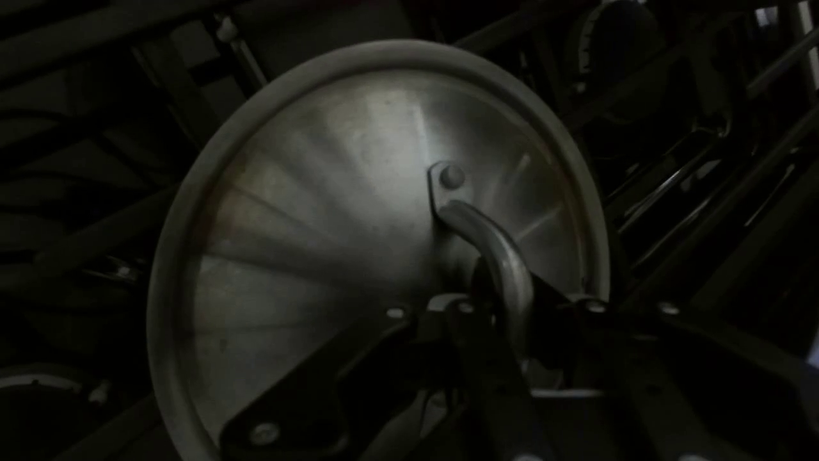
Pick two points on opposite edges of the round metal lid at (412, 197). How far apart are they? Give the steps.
Real span ≈ 16.9 cm
Opposite edges: (149, 307), (568, 133)
Span in the image = √((568 − 149)² + (307 − 133)²) = 454 px
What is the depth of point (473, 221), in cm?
15.9
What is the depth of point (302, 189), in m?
0.152
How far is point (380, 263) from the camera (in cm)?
16.3
